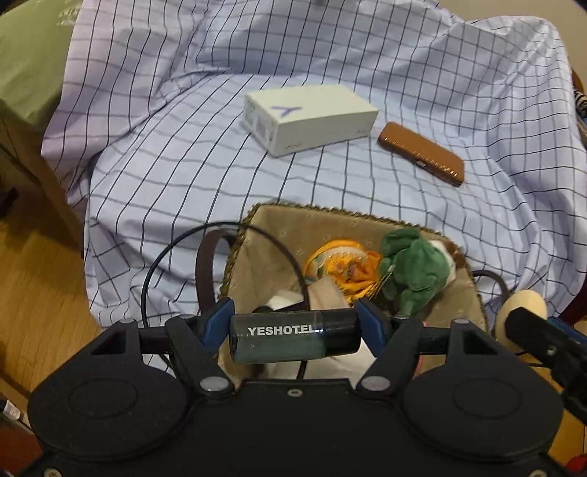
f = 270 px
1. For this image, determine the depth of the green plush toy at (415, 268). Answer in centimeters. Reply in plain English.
Looking through the camera, the green plush toy at (415, 268) is about 22.8cm away.
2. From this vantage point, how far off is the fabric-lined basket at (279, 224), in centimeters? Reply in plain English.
The range from the camera to the fabric-lined basket at (279, 224) is 27.6cm.
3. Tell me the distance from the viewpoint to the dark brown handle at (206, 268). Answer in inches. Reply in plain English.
In this image, the depth of the dark brown handle at (206, 268) is roughly 7.0in.
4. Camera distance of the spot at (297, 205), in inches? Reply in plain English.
The spot at (297, 205) lies at roughly 10.8in from the camera.
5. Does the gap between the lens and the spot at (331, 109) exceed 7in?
Yes
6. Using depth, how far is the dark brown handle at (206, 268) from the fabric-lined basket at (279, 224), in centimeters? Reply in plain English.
A straight line from the dark brown handle at (206, 268) to the fabric-lined basket at (279, 224) would be 11.3cm long.
